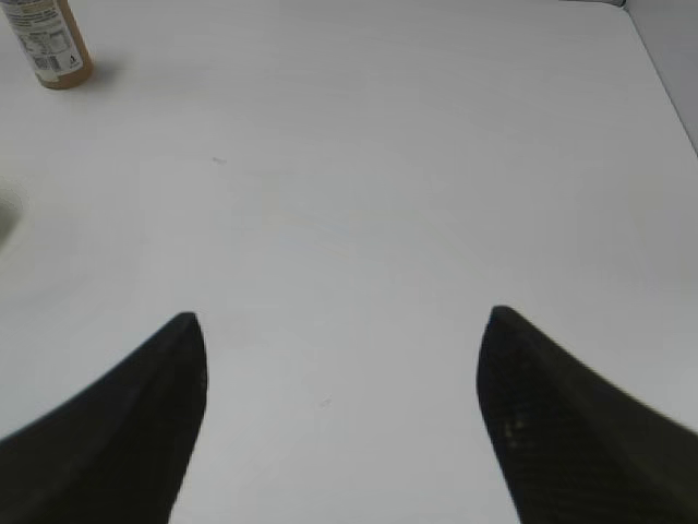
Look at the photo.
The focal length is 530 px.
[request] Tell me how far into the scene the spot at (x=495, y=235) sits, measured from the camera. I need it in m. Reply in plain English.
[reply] Estimated at 0.401 m.
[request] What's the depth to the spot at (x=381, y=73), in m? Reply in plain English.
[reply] The spot at (x=381, y=73) sits about 0.520 m away.
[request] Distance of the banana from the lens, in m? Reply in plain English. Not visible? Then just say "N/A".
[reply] N/A
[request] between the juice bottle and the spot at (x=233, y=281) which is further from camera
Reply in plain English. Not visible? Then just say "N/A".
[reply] The juice bottle.
